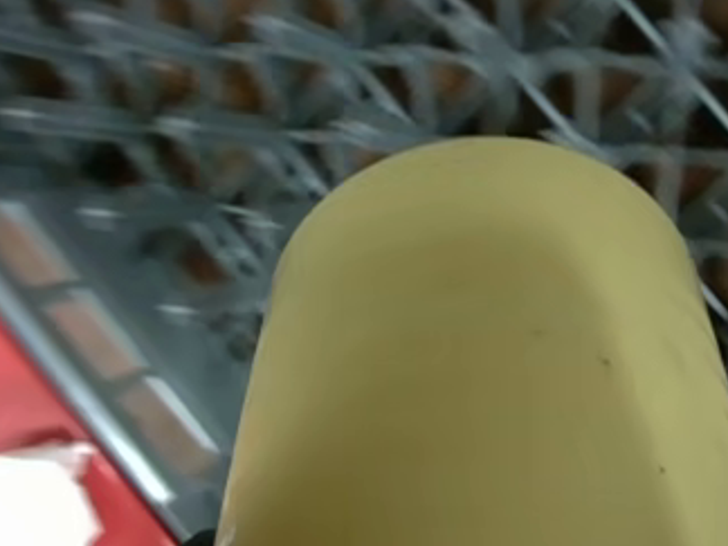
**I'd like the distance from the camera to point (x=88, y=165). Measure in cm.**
41 centimetres.

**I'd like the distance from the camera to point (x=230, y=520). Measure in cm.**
8 centimetres.

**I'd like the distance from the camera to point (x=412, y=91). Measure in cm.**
34 centimetres.

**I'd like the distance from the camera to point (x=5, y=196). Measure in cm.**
36 centimetres.

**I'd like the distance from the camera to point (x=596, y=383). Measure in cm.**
7 centimetres.

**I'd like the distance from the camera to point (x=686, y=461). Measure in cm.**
7 centimetres.

